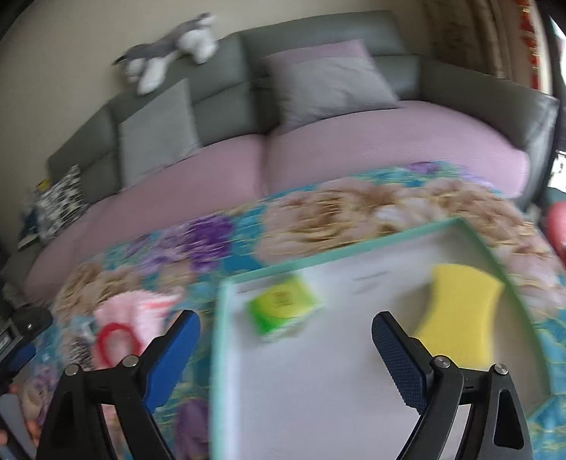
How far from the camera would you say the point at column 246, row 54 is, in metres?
0.817 metres

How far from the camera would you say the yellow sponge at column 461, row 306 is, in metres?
0.145 metres

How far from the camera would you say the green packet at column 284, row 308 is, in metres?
0.210 metres

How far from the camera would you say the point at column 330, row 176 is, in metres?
0.434 metres

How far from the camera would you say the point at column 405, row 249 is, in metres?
0.237 metres

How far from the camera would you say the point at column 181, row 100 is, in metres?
0.786 metres

